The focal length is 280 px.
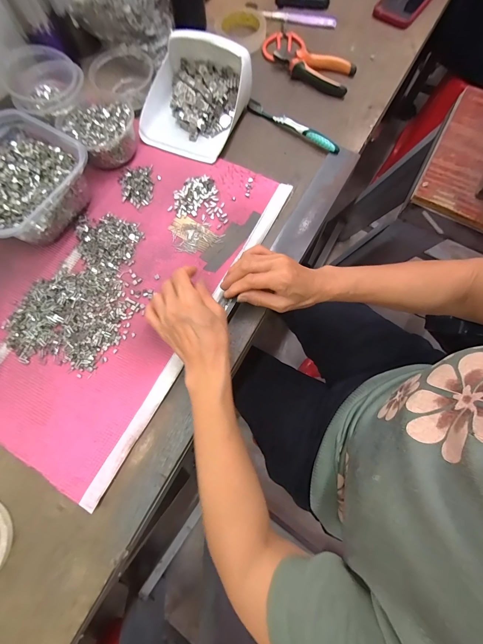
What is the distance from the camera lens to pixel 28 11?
443mm

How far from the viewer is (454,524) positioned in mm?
189

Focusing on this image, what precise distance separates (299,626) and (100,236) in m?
0.49

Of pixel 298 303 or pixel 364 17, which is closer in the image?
pixel 298 303

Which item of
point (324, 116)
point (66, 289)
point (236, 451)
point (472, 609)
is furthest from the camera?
point (324, 116)

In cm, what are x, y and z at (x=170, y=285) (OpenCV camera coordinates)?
(-8.5, -4.3, 33.6)

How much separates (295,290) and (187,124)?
1.187ft

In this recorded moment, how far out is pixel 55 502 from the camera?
0.35m

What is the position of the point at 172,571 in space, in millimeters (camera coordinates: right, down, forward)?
(-228, 820, 922)

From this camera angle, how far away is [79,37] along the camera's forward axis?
20.89 inches

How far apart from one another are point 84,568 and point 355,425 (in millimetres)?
373

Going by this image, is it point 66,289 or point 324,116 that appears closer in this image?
point 66,289

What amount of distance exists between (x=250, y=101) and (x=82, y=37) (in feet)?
1.15

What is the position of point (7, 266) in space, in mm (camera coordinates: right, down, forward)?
(-346, -83, 415)

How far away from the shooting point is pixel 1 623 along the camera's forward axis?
31.8cm

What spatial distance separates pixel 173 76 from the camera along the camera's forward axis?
1.618 feet

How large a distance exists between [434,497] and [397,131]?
1.72 metres

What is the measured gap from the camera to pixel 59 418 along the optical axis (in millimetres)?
366

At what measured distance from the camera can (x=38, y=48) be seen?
0.44m

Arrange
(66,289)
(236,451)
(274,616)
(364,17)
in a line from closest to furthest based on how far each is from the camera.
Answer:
(274,616)
(236,451)
(66,289)
(364,17)

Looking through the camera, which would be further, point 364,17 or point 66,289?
point 364,17

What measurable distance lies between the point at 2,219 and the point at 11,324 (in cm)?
15.0

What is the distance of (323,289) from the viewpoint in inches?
14.71
